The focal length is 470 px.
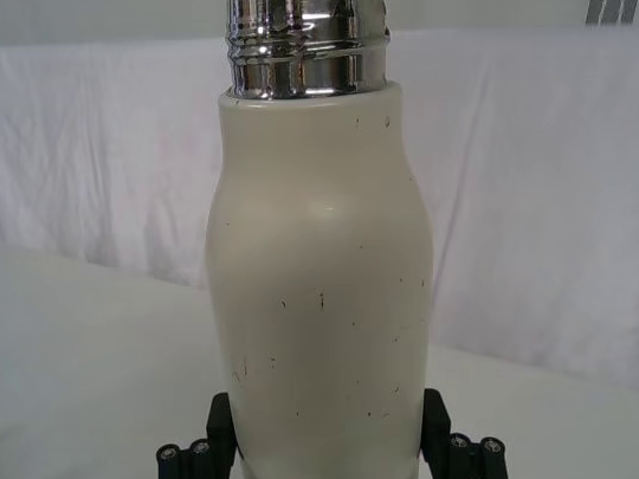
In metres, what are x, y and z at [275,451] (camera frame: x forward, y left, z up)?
(0.141, 0.014, -0.066)

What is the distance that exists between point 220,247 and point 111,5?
939 mm

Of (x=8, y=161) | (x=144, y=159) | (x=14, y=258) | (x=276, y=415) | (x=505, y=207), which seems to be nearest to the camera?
(x=276, y=415)

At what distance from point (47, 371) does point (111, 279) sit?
0.213m

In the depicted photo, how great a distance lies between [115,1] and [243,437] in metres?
0.944

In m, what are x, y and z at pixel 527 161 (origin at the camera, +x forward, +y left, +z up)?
(0.461, -0.203, 0.076)

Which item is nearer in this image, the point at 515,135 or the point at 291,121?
the point at 291,121

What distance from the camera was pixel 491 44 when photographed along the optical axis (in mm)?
446

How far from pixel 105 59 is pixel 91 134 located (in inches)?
4.40

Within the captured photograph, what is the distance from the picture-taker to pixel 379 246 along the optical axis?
4.59 inches

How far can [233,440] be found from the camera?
155 millimetres

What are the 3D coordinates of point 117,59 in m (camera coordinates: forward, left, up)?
(0.632, 0.274, 0.244)

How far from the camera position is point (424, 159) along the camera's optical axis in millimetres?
498

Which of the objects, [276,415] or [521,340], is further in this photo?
[521,340]

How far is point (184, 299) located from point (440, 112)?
1.231ft

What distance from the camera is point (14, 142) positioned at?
29.76 inches

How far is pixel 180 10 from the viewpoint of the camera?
811 millimetres

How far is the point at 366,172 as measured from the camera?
11.5 cm

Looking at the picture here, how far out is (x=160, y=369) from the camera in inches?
17.53

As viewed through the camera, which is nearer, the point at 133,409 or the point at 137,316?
the point at 133,409

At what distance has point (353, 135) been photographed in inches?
4.35

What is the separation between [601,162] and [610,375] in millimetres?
224

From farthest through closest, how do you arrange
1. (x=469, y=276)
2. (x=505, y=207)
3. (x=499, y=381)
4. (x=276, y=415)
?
1. (x=469, y=276)
2. (x=505, y=207)
3. (x=499, y=381)
4. (x=276, y=415)
